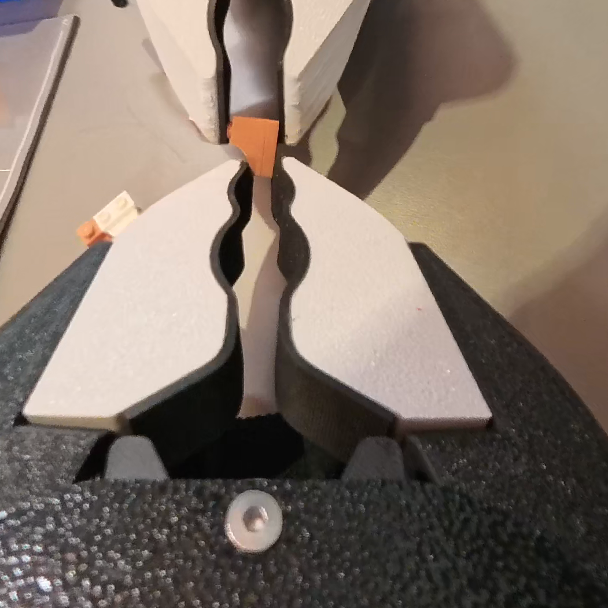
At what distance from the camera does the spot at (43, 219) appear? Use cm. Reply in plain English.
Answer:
The range from the camera to the spot at (43, 219) is 19.1 cm.
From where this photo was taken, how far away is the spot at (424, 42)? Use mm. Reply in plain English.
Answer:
The spot at (424, 42) has a depth from the camera of 169 mm.
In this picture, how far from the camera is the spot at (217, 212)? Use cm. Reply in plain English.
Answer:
From the lens, the spot at (217, 212) is about 9.9 cm away.
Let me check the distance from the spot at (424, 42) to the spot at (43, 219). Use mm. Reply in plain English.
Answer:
The segment joining the spot at (424, 42) and the spot at (43, 219) has a length of 176 mm.
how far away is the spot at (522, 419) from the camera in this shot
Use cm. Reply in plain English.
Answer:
The distance between the lens and the spot at (522, 419) is 7.1 cm.
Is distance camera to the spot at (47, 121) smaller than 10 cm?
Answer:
no
